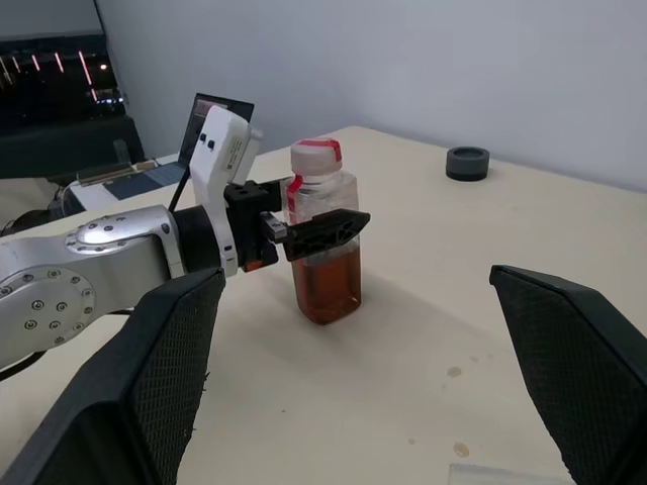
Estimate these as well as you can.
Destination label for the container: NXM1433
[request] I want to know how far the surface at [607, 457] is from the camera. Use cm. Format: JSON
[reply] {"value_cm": 6.4}
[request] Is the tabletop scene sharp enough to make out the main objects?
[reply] Yes, the main objects on the table are reasonably clear.
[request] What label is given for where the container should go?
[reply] NXM1433
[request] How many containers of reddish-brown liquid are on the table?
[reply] One
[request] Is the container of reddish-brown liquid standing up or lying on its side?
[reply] Standing upright
